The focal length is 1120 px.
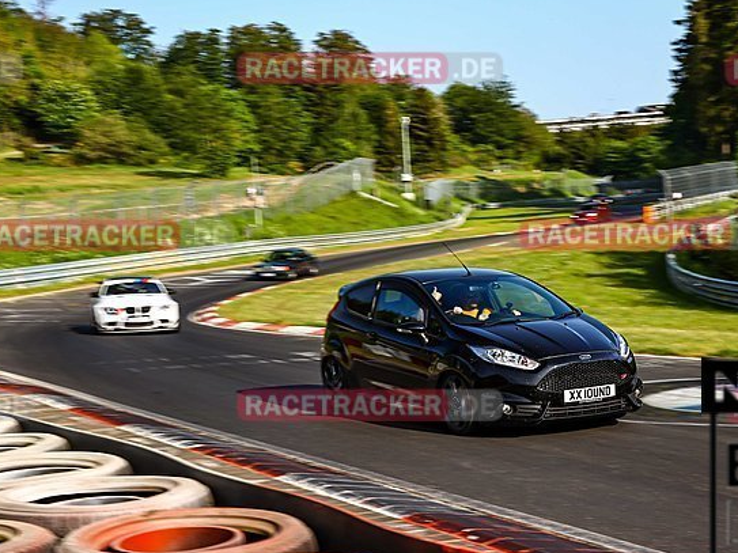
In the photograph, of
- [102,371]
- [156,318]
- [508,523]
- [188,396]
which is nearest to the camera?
[508,523]

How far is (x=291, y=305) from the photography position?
31.4 m

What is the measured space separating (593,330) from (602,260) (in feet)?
107

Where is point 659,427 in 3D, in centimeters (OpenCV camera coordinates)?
(268, 139, 1036)

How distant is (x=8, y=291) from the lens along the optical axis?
130ft

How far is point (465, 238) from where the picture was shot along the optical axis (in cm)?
6291

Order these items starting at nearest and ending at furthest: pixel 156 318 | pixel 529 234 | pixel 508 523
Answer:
pixel 508 523 < pixel 156 318 < pixel 529 234

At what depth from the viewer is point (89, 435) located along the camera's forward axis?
8.18 m

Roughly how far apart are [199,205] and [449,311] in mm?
47873

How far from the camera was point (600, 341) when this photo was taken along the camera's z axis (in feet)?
35.3

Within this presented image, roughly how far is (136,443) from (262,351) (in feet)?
37.3

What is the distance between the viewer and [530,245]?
51.0m

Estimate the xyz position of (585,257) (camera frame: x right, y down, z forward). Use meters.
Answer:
(8.37, -0.74, 43.50)

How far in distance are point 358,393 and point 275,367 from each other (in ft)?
14.1

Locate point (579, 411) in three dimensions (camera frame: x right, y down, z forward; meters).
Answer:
(1.94, 1.24, 10.35)

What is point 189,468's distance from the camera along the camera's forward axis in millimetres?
6922

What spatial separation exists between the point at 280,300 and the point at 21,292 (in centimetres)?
1156

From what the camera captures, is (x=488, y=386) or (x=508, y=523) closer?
(x=508, y=523)

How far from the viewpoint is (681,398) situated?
40.0 feet

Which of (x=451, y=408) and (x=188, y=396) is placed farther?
(x=188, y=396)

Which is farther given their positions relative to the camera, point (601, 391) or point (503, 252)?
point (503, 252)

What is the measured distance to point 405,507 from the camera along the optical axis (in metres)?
5.88

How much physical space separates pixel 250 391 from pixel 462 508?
826cm
